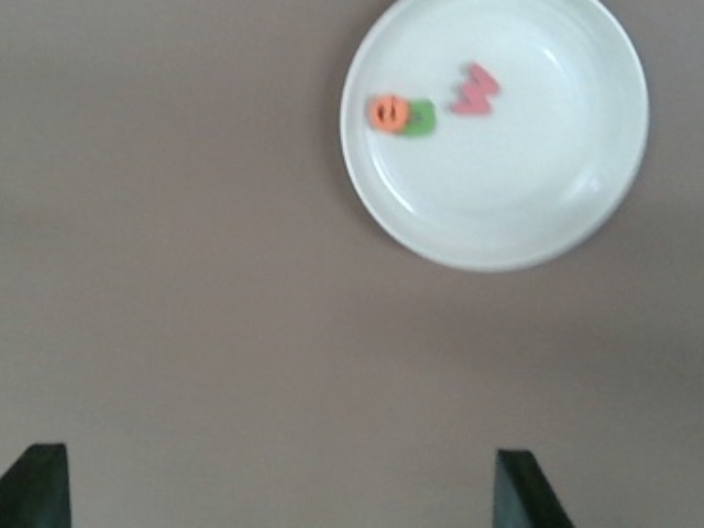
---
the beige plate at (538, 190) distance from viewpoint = 50.0 centimeters.
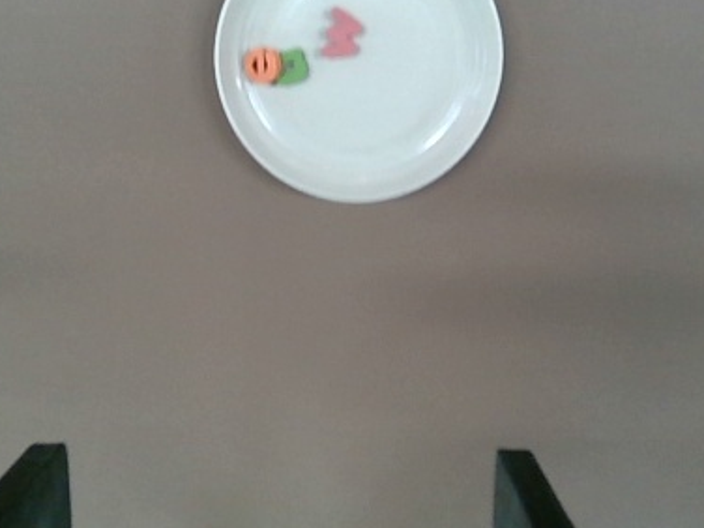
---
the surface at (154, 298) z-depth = 57.3 centimeters.
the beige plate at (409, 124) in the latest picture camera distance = 52.3 centimeters.
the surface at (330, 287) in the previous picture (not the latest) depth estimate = 53.3 centimeters.
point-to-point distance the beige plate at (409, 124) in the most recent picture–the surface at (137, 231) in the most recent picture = 22.2 centimeters.
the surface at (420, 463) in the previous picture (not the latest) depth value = 58.0 centimeters.
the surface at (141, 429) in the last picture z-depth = 61.5 centimeters.
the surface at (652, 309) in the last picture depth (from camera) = 58.4 centimeters.
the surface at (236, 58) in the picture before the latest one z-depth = 47.9 centimeters.
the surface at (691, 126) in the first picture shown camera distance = 48.7 centimeters.
